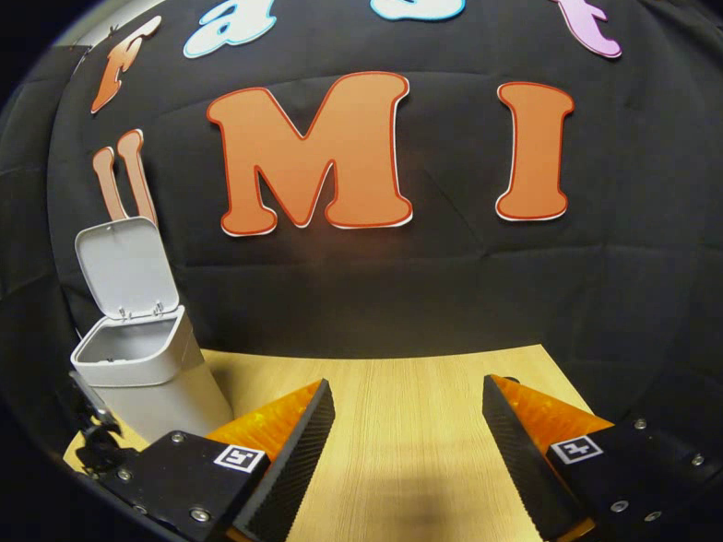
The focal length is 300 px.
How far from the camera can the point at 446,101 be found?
398 mm

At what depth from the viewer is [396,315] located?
2.006ft

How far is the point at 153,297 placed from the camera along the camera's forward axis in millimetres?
454

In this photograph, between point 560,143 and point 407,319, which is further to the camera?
point 407,319

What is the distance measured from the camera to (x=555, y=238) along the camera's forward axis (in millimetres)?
488

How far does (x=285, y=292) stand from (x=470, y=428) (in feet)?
1.563

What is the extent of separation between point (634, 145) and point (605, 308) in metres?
0.453

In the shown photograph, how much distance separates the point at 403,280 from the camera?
568mm

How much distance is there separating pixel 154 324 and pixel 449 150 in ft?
2.124

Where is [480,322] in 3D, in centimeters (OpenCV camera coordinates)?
(25.6, 12.9, 60.1)

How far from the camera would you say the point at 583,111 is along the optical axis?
357 mm

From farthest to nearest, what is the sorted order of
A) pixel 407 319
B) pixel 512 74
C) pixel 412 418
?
pixel 407 319 > pixel 412 418 > pixel 512 74

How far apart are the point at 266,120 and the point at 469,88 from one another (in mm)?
354

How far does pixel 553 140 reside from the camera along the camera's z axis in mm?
398

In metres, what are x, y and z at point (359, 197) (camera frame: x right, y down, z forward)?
(-0.006, -0.142, 0.493)

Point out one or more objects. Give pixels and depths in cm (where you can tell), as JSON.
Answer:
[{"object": "quilted black cloth wall", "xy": [681, 241]}, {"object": "light wooden desktop", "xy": [404, 435], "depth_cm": 45.9}]

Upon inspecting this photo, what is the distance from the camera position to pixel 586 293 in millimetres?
535

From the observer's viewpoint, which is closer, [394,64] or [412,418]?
[394,64]
